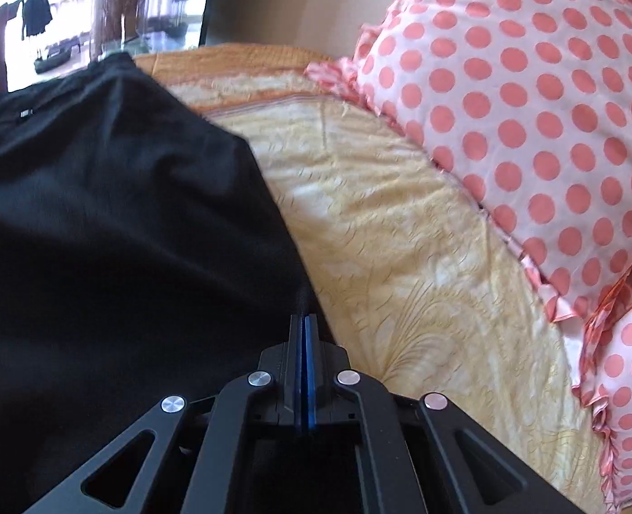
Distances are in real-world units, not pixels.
Prompt: Estimate the distance that separates pixel <136, 336> and pixel <297, 259>. Tell me briefly.
Response: Between pixel <136, 336> and pixel <297, 259>, the distance is 8.5 cm.

Prompt: Estimate the distance that separates pixel <500, 194> and pixel <392, 108>. Tell me briefly.
Response: Between pixel <500, 194> and pixel <392, 108>, the distance is 15.3 cm.

Prompt: Estimate the distance that separates pixel <95, 90> and pixel <140, 128>. Tell me briefly.
Response: Between pixel <95, 90> and pixel <140, 128>, the distance is 7.6 cm.

Prompt: How big is the depth gap between pixel <392, 108> and pixel <140, 128>? Use a full sentence.
Response: The depth offset of pixel <392, 108> relative to pixel <140, 128> is 13.0 cm.

Prompt: the depth at pixel <352, 405>? Tell me briefly.
Response: From the lens, pixel <352, 405> is about 6.9 cm away.

Prompt: I'd like the distance from the camera to pixel <95, 90>. Tell me briefly.
Response: The scene depth at pixel <95, 90> is 14.3 cm.

Prompt: Which lies at a shorter distance from the camera: pixel <136, 336> or pixel <500, 194>? Use a full sentence.
Response: When pixel <136, 336> and pixel <500, 194> are compared by distance to the camera, the closer is pixel <136, 336>.

